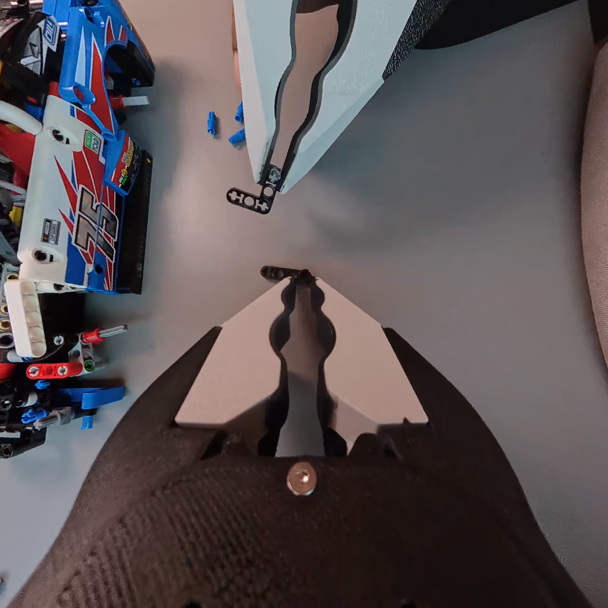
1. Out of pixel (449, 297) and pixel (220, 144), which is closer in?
pixel (449, 297)
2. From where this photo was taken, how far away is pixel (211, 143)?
about 17.5 cm
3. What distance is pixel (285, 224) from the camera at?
about 16.3 cm
